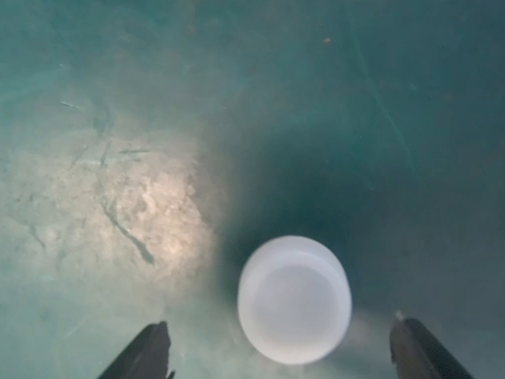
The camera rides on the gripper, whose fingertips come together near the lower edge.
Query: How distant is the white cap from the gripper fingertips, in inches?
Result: approx. 0.9 inches
